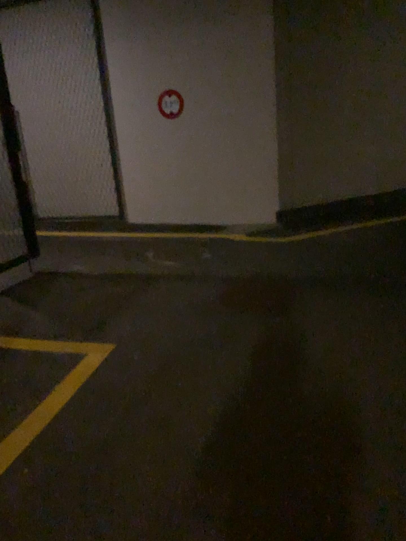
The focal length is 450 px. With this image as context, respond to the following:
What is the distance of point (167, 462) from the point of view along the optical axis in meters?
2.12

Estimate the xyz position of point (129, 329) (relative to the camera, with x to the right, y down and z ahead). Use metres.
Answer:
(-0.57, 0.51, 3.56)

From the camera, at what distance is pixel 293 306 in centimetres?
381

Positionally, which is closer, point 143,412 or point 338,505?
point 338,505

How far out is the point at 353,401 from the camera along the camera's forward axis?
247cm

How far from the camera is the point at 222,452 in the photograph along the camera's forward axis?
7.09 ft

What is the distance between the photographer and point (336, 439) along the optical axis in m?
2.19

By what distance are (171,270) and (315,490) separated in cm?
329

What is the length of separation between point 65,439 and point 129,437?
332mm

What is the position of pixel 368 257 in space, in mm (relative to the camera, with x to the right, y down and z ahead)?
(1783, -72, 4891)

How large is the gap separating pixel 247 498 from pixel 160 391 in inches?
37.8

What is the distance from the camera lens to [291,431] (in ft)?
7.46

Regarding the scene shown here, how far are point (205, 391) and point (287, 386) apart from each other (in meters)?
0.48

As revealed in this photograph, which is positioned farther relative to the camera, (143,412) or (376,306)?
(376,306)

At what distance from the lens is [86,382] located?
9.38ft

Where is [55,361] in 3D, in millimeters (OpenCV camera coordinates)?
(-1020, 672, 3154)

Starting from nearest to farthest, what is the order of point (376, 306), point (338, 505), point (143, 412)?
point (338, 505) < point (143, 412) < point (376, 306)

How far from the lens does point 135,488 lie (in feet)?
6.50

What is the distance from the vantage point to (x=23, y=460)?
7.27 feet

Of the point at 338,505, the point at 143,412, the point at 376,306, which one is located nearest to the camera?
the point at 338,505

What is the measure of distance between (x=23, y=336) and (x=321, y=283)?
2658 millimetres

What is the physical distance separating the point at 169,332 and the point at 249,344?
649 mm
